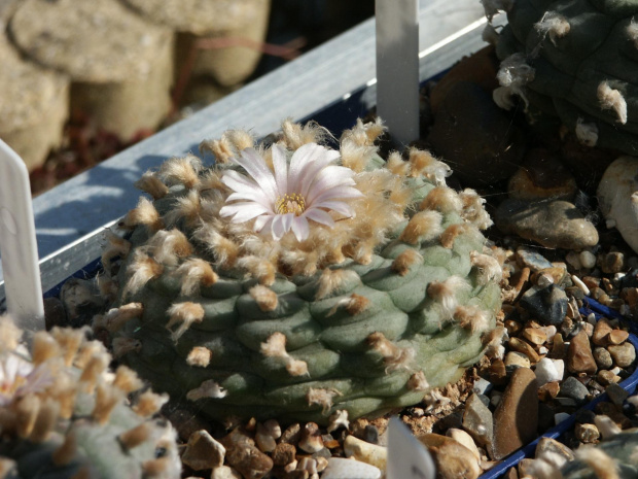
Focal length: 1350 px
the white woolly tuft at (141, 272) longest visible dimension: 0.4 inches
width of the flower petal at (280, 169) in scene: 0.1 inches
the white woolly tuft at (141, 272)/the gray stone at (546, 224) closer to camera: the white woolly tuft
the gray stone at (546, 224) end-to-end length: 1.0 inches
